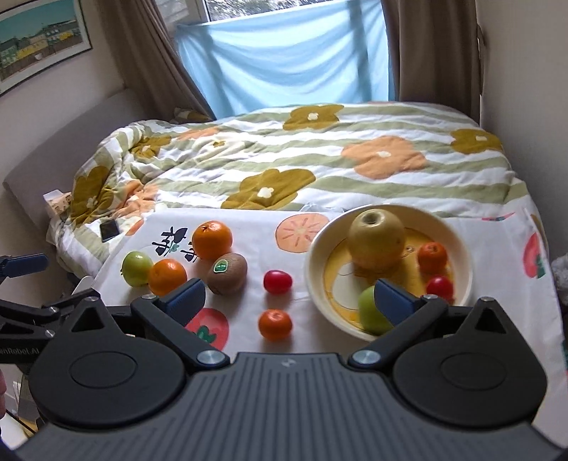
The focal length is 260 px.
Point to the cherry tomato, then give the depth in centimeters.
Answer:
[278, 281], 31.0 centimeters

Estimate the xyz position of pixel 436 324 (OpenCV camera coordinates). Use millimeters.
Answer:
(51, 36, 74)

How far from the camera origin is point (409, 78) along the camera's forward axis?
1151 mm

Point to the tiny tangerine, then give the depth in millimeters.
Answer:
(275, 325), 260 millimeters

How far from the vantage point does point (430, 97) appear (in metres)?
1.185

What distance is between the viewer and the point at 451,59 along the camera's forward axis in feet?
3.272

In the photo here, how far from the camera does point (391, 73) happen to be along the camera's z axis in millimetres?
1235

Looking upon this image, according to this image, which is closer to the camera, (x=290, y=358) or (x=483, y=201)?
(x=290, y=358)

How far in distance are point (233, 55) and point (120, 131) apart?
33.47 inches

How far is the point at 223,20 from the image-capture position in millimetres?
1260

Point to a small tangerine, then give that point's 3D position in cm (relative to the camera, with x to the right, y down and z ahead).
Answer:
[431,257], at (16.8, 4.5, 27.2)

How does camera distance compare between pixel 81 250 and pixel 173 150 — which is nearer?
pixel 81 250

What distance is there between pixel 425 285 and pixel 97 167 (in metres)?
1.229

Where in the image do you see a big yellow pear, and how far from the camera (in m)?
[377,243], 0.279 m

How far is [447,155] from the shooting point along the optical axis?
30.24 inches

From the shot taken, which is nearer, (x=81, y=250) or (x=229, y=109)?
(x=81, y=250)

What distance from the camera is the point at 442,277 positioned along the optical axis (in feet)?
0.812

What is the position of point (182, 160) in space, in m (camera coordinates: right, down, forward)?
(-0.481, -0.268, 1.135)

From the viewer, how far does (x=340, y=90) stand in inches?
57.19

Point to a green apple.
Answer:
(371, 313)

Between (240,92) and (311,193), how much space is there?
1.188m

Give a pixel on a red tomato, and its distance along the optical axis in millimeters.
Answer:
(440,287), 241 millimeters

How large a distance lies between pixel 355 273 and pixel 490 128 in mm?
1285
